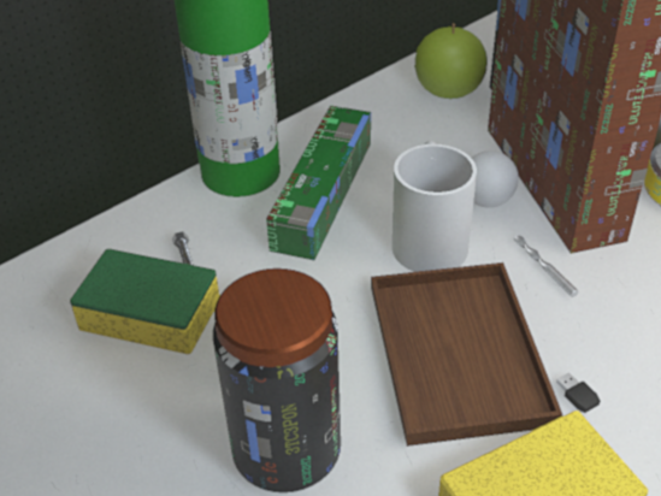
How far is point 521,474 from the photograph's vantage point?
1.875 feet

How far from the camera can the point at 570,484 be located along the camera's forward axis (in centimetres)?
56.6

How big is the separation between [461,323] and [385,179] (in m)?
0.19

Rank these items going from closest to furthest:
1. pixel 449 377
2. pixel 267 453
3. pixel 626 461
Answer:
pixel 267 453
pixel 626 461
pixel 449 377

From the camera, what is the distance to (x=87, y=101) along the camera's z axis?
105.2 centimetres

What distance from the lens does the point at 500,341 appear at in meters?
0.70

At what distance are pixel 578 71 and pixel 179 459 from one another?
1.358 ft

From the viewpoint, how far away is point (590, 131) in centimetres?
69.5

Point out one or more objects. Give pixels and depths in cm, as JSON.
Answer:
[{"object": "tray", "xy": [461, 354], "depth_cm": 69.2}, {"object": "bolt", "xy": [182, 246], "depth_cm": 78.0}, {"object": "sponge", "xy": [146, 300], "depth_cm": 69.8}, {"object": "ball", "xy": [494, 178], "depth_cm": 78.6}]

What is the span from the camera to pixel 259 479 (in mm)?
601

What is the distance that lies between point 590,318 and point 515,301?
62 millimetres

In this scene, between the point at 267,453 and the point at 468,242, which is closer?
the point at 267,453

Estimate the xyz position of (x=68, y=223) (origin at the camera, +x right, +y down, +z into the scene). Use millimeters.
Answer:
(-324, -31, 1125)

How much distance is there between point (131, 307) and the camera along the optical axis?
2.273 ft

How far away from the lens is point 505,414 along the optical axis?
650 mm

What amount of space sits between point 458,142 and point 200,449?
41.6cm

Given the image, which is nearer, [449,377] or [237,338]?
[237,338]

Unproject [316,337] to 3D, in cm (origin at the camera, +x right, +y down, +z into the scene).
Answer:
(-0.8, 5.1, 52.2)
